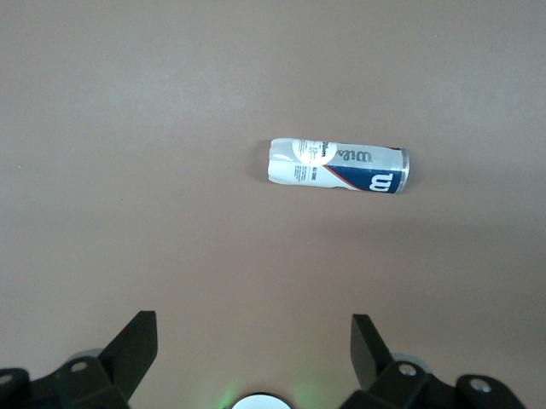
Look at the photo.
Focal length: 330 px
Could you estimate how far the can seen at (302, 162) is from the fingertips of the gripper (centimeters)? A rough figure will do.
37 centimetres.
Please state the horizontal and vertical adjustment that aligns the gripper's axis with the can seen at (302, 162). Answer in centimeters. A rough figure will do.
Right: 5 centimetres, up: 10 centimetres.
